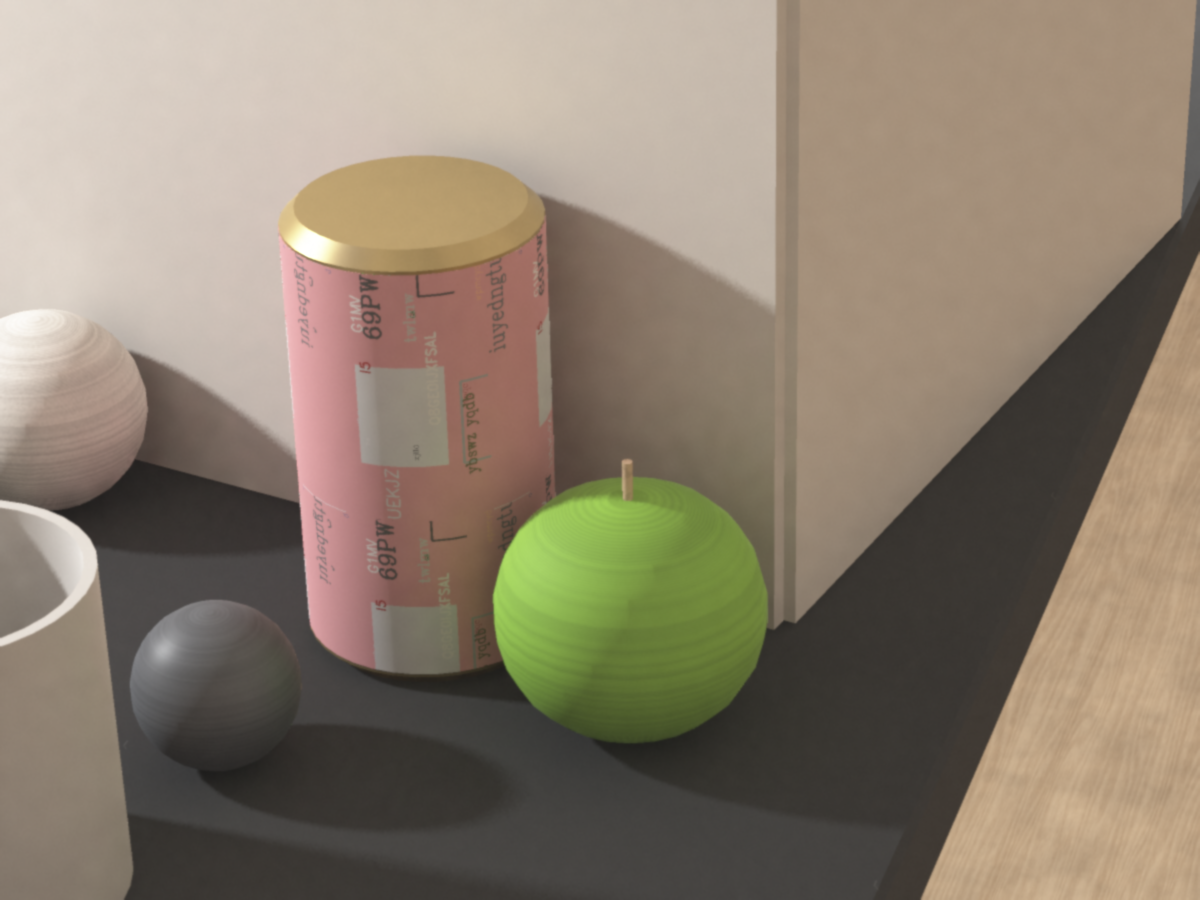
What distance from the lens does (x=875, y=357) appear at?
0.81 metres

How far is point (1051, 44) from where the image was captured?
2.894 ft

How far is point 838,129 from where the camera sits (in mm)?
760

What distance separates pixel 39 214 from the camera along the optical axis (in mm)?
872

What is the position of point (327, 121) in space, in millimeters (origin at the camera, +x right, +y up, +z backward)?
(-72, 87, -804)

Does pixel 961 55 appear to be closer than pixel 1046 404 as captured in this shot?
Yes

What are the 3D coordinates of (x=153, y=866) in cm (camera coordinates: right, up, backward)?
(-10.5, -9.8, -71.7)

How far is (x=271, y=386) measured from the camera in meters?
0.85

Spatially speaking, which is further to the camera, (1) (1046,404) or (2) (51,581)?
(1) (1046,404)

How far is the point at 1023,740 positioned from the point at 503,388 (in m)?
1.40

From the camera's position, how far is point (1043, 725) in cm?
210.8

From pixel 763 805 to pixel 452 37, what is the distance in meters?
0.21

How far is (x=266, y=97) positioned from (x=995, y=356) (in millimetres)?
232

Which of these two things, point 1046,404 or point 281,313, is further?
point 1046,404

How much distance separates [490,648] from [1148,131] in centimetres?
32.3

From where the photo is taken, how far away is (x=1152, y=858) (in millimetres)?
1969

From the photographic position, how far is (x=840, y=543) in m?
0.82

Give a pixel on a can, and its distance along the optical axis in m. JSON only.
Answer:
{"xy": [416, 403], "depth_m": 0.742}
